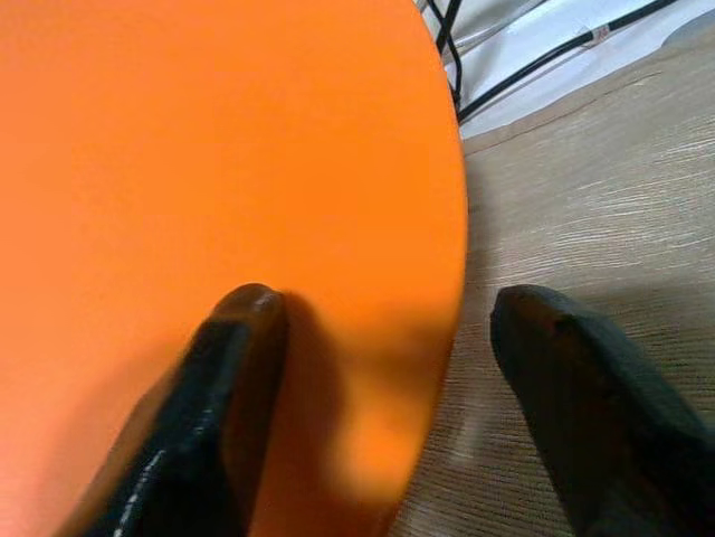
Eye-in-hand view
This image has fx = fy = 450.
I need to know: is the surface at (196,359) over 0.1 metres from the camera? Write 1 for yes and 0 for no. 0
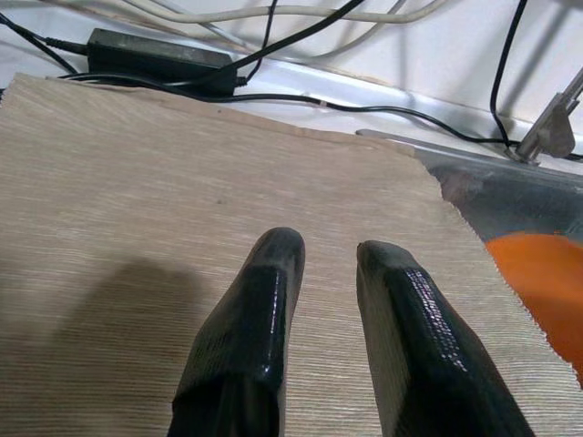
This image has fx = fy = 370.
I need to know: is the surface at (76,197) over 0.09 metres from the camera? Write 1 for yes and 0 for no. 1
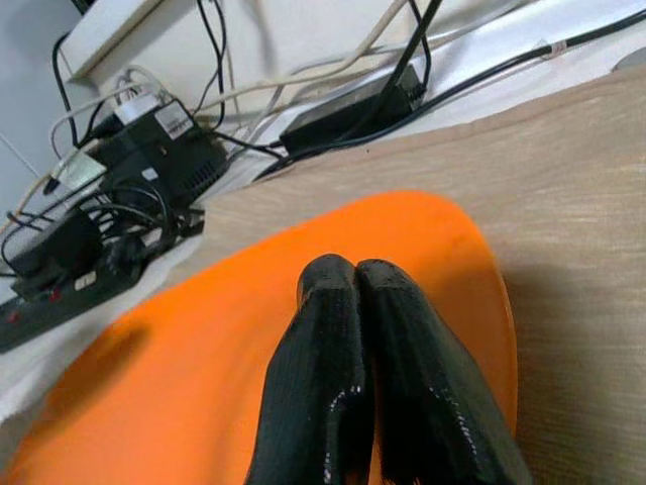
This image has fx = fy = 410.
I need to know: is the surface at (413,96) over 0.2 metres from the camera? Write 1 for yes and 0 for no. 1
